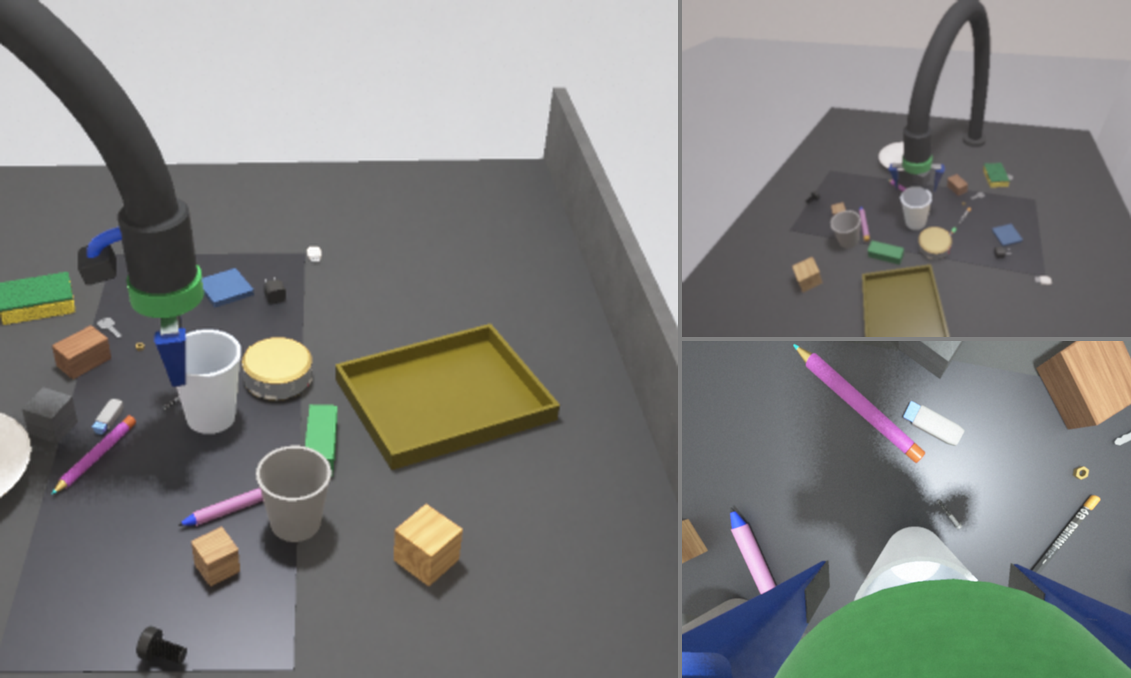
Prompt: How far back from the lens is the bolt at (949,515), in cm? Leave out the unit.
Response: 22.8

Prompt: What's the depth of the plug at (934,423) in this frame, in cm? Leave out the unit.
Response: 20.2

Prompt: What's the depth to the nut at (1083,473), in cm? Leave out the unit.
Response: 22.4

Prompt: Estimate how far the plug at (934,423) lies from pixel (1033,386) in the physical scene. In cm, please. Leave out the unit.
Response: 8.9

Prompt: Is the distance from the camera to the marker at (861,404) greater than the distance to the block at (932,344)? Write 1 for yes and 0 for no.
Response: 1

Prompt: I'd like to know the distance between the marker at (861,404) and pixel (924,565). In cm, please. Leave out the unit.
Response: 15.3

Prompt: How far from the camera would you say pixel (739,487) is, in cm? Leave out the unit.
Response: 22.6

